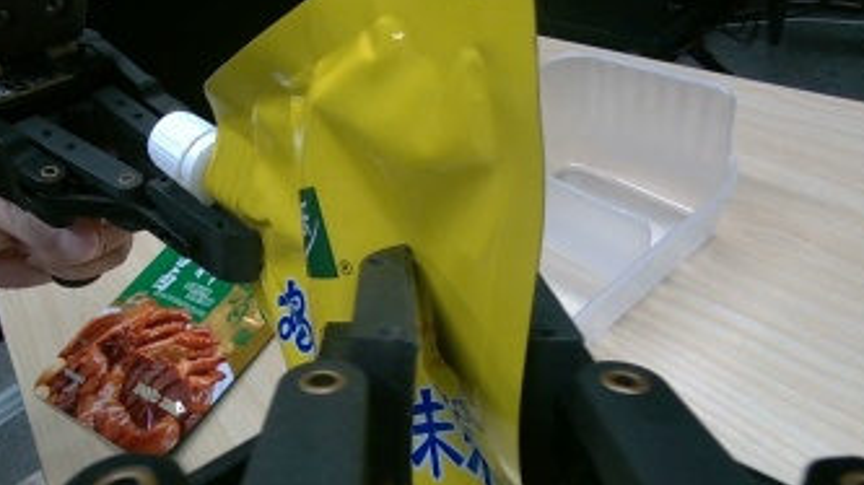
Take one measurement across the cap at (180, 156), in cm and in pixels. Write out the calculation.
True span ~ 2.5 cm
Edges: (179, 185), (184, 113)
Span in the image = sqrt((184 - 179)**2 + (185 - 113)**2) = 72 px
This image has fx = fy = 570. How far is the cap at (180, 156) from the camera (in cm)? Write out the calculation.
Distance = focal length * true span / span in the image = 570 * 2.5 / 72 = 19.8 cm
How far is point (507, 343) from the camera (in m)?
0.08
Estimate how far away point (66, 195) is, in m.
0.18
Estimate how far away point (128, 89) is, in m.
0.21
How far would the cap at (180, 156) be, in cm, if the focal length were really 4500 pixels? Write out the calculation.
Distance = focal length * true span / span in the image = 4500 * 2.5 / 72 = 156.2 cm
